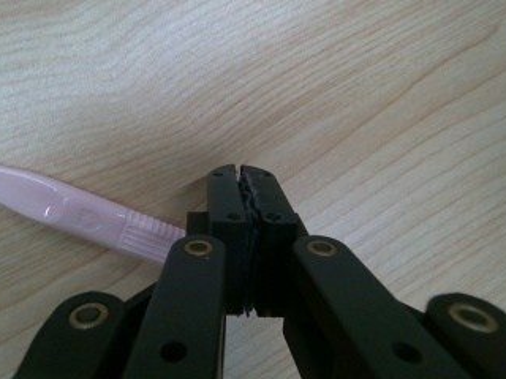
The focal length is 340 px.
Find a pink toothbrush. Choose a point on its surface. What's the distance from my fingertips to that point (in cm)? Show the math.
Where the fingertips would meet: at (234, 195), depth ≈ 11.2 cm
Pink toothbrush: at (27, 196), depth ≈ 9.5 cm
Forward = object depth - fingertip depth = 9.5 - 11.2 = -1.7 cm
Right of the fingertips ≈ -5.9 cm
Down from the fingertips ≈ 0.0 cm
Total distance = √(forward² + right² + down²) = √((-1.7)² + (-5.9)² + 0.0²) = 6.1 cm
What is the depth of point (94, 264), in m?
0.102
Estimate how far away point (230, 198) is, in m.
0.083
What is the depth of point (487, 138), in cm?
13.6
